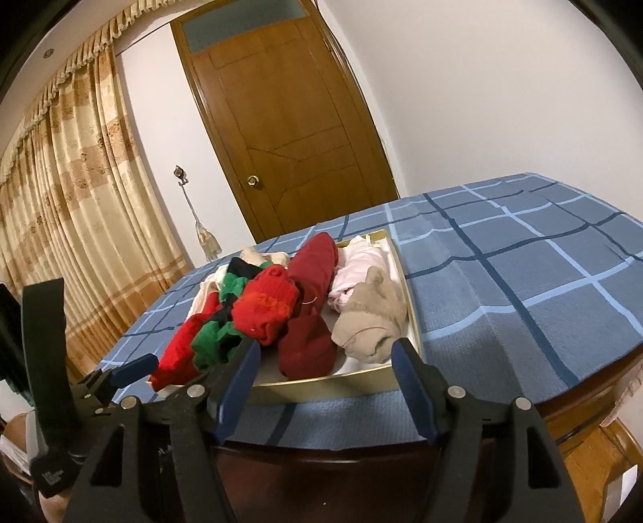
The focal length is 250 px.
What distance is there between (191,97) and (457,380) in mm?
1632

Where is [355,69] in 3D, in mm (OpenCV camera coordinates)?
(180, -1206, 1053)

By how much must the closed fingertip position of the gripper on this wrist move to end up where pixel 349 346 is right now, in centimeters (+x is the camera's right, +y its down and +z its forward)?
(1.8, 1.7, 5.6)

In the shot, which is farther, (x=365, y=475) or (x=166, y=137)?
(x=166, y=137)

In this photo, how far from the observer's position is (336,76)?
1.067m

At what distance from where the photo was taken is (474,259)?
0.255 m

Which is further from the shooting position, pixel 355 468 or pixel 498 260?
pixel 498 260

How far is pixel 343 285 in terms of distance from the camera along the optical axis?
25.9 cm

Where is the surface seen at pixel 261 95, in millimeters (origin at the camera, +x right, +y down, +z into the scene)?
(-349, -1003, 1066)

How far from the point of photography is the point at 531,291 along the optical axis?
0.563 ft

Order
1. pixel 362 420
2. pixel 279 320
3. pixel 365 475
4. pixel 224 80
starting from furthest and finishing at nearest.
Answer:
pixel 224 80, pixel 279 320, pixel 362 420, pixel 365 475

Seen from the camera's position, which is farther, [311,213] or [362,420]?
[311,213]

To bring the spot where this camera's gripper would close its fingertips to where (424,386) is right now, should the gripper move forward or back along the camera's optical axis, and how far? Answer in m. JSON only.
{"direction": "back", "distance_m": 0.048}

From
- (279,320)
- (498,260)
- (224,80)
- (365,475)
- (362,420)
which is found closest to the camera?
(365,475)

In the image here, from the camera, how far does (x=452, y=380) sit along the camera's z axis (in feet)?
0.471

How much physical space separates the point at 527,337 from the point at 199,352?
0.274 m

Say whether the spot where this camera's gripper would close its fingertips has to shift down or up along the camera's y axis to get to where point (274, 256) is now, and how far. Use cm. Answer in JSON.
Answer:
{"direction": "up", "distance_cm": 6.9}

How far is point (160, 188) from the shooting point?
3.778 ft

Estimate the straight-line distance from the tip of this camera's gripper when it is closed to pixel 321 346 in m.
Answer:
0.064

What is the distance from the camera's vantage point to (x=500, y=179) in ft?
1.550

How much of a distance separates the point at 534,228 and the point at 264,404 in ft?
1.288

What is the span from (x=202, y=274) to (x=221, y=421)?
2.302 feet

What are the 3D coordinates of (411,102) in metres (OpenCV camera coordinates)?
(0.386, -0.779, 0.853)

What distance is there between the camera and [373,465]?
0.395 feet

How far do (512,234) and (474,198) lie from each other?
7.68 inches

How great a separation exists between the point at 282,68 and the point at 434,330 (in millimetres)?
1507

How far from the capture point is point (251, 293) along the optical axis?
0.668 feet
